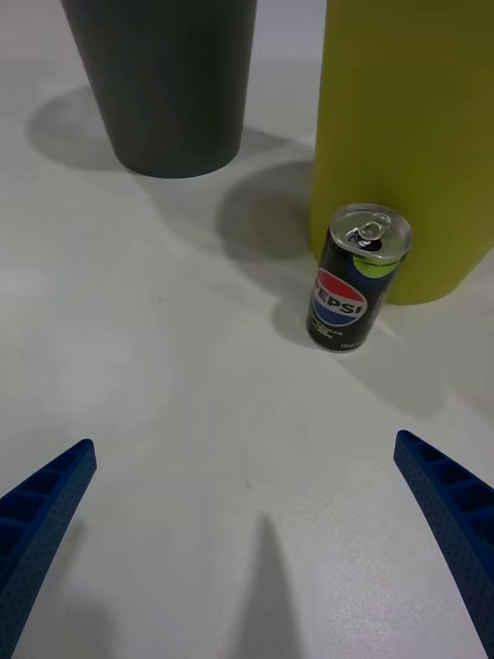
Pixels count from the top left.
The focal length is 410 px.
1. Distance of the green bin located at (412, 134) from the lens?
About 23.1 cm from the camera.
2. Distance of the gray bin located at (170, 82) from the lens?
About 36.3 cm from the camera.
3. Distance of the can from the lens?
About 25.2 cm from the camera.
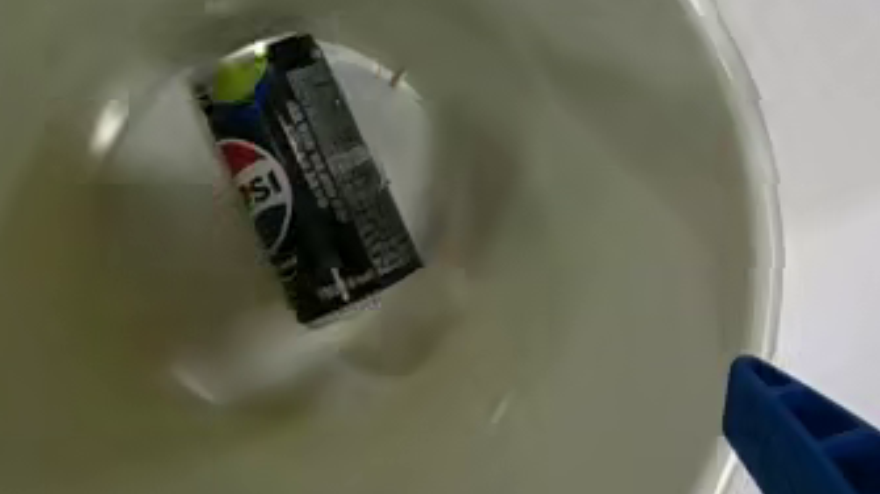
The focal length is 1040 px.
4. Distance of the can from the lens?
About 37.7 cm from the camera.
